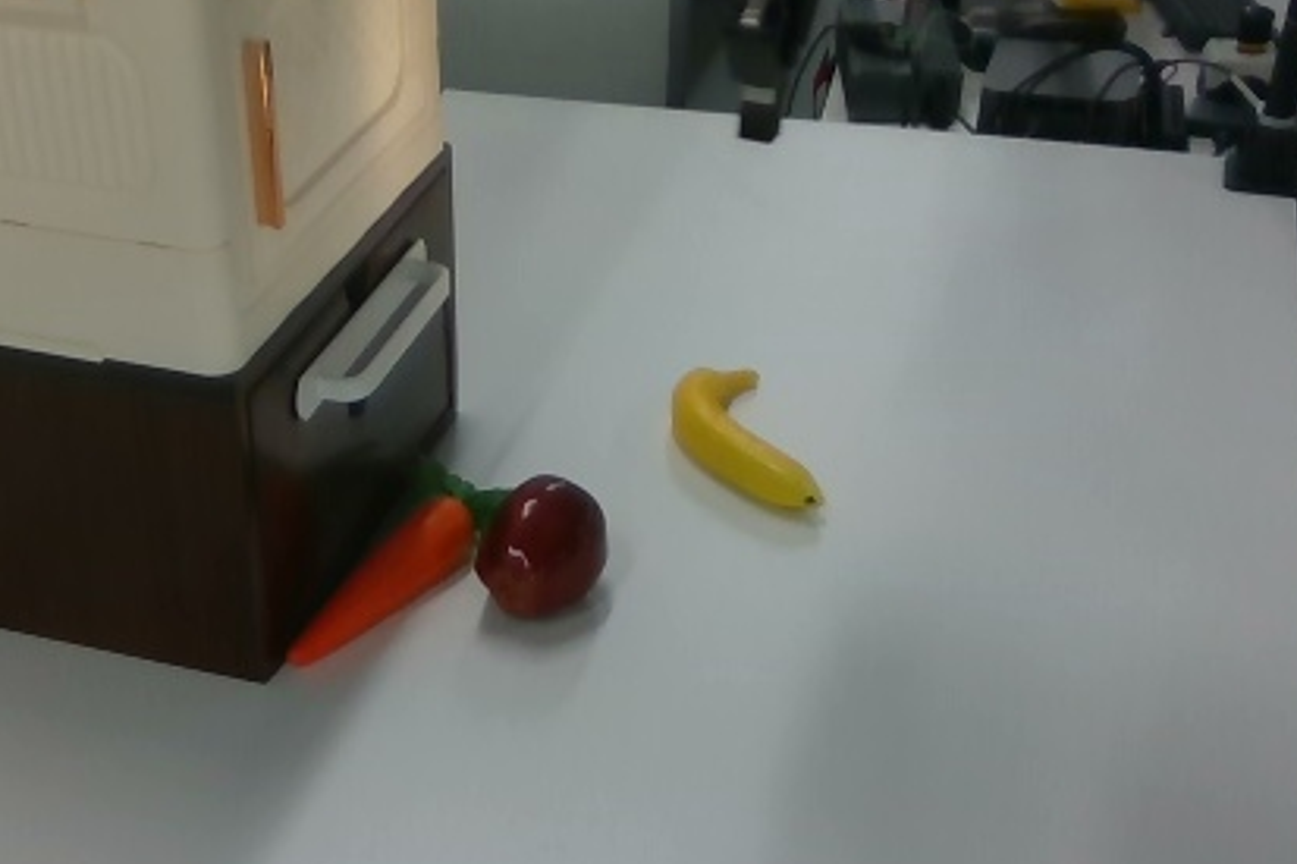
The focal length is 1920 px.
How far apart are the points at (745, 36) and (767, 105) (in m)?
0.07
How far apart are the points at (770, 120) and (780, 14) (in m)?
0.07
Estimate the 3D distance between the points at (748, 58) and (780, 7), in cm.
2.9
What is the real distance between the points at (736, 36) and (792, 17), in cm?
4.6
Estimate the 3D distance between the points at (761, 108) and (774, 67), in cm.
5.0
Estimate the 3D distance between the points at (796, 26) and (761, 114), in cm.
5.7
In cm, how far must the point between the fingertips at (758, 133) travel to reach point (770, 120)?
1.5
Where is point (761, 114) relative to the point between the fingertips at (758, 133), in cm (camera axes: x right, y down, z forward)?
-0.2, -0.5, -2.2
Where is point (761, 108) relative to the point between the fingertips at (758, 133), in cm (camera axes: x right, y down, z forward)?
-0.2, -0.8, -2.4
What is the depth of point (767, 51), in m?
0.99
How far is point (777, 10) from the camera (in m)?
1.00
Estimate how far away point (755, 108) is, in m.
1.06
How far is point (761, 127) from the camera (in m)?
1.07
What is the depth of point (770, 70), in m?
1.01
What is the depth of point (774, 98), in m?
1.06
